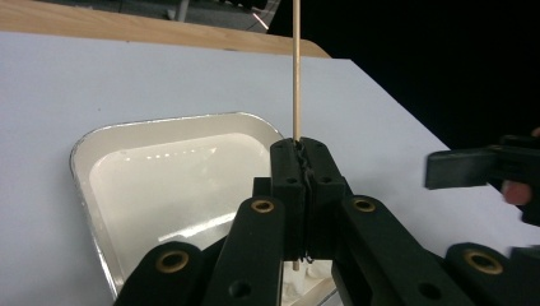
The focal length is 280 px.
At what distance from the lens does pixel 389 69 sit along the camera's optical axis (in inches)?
34.89

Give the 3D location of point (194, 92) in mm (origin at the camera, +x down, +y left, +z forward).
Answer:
(-57, 71, 260)

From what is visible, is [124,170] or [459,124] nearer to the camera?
[124,170]

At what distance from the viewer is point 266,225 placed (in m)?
0.066

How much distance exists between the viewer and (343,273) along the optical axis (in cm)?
7.4

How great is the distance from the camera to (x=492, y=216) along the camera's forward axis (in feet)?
1.134

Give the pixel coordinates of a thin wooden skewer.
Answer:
[296, 70]

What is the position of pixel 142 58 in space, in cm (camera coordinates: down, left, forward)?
(-9.1, 12.3, 26.4)

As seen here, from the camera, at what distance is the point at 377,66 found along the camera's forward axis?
0.922 meters

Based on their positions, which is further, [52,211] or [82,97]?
[82,97]

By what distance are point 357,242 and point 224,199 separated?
0.141 metres

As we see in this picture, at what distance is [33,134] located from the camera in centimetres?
16.7

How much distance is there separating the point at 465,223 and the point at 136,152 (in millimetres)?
341

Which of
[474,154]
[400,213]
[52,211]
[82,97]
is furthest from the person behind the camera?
[400,213]

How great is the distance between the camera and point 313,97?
0.357 metres

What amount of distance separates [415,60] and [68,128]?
890 millimetres

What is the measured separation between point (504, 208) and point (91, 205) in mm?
479

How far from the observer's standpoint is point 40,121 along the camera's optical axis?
0.175 metres
